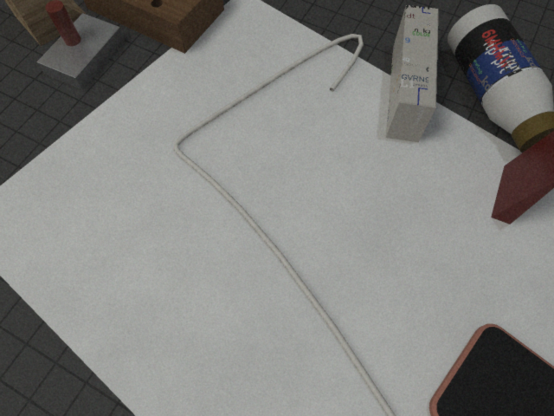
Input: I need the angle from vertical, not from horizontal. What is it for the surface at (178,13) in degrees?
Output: 90°
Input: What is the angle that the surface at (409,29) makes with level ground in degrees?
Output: 2°
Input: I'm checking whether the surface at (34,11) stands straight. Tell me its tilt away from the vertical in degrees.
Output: 0°
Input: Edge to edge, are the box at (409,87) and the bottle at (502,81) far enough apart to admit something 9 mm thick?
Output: yes
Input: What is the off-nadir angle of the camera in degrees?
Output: 25°
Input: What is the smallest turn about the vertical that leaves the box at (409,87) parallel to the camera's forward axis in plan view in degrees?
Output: 11°
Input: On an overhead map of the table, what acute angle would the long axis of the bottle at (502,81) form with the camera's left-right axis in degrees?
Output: 76°
